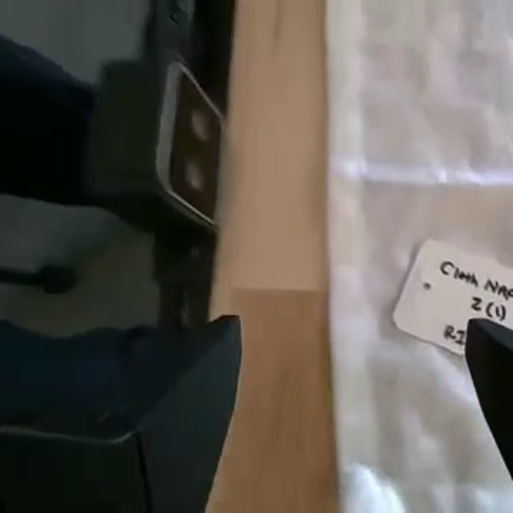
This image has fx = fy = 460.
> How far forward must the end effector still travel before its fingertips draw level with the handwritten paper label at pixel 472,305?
About 0.052 meters.
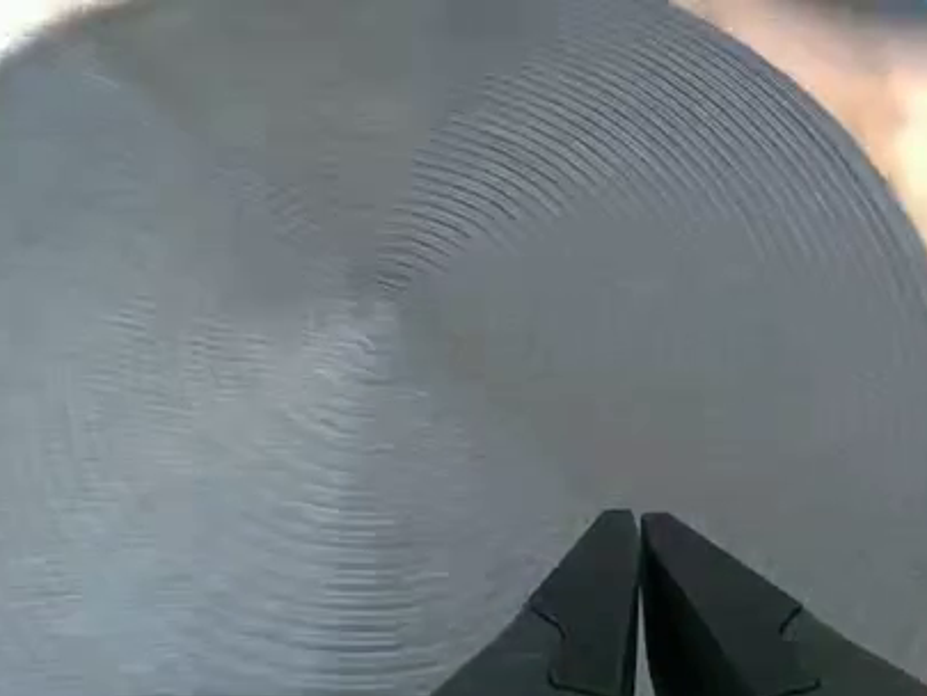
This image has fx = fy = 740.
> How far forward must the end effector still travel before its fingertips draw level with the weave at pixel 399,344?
About 0.136 meters.
